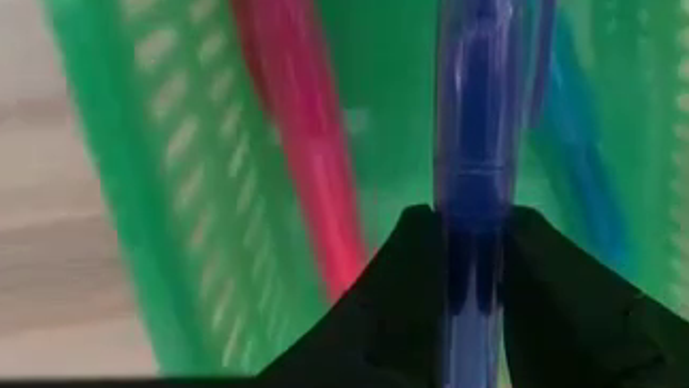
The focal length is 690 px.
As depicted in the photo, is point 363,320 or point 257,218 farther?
point 257,218

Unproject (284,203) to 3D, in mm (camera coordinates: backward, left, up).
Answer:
(-151, 12, -2)

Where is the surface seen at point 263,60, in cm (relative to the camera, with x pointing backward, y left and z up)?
(-13.3, 1.5, 2.6)

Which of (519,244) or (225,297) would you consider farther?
(225,297)

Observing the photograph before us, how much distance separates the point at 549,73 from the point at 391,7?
1.39 inches

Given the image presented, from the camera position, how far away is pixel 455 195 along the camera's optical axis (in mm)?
101

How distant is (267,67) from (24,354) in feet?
0.310

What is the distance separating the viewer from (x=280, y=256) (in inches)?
6.16

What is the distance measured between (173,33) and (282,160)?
4.7 cm

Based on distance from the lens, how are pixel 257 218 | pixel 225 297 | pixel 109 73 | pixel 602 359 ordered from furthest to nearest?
pixel 257 218 → pixel 225 297 → pixel 109 73 → pixel 602 359

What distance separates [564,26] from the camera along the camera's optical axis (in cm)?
13.7

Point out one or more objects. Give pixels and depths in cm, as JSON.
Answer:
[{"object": "purple marker", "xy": [483, 141], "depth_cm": 9.8}, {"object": "red marker", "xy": [303, 99], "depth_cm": 13.5}]

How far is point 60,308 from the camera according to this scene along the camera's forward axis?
167 millimetres

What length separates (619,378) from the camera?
0.191ft

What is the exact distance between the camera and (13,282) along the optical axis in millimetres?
163

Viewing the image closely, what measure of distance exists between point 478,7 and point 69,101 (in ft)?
0.295

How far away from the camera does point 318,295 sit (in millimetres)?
163

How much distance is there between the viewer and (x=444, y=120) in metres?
0.101
